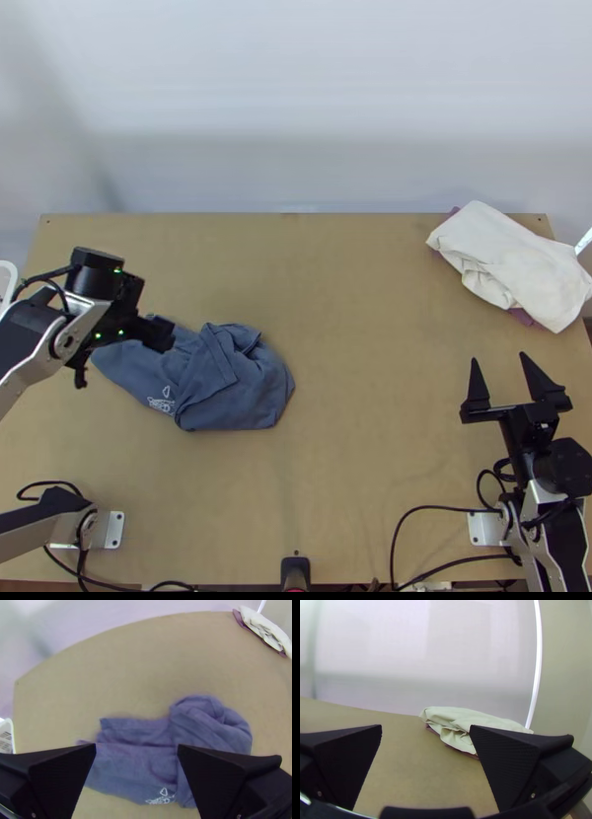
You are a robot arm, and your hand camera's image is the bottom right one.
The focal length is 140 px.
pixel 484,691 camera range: 25.5 inches
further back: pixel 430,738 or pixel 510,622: Pixel 510,622
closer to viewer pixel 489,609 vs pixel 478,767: Pixel 478,767
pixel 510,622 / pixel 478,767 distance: 26.7 inches
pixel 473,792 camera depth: 8.8 inches
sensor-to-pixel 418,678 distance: 24.1 inches
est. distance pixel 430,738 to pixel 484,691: 14.8 inches
